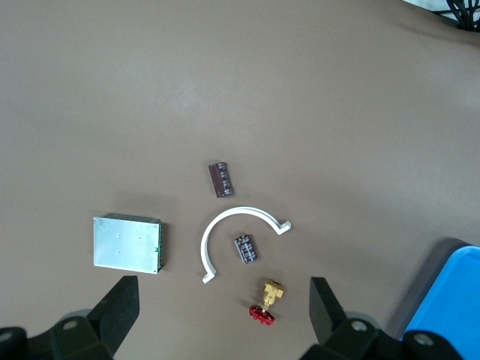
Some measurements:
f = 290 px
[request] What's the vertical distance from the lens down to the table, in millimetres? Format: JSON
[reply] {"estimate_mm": 540}
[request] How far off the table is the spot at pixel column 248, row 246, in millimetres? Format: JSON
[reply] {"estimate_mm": 24}
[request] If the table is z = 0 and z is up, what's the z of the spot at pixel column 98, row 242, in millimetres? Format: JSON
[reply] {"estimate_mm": 38}
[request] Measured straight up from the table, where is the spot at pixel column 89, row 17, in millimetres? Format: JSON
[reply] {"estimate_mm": 0}
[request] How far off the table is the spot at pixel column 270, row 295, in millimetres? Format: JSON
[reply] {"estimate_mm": 26}
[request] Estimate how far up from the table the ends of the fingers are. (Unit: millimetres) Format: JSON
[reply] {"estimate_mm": 386}
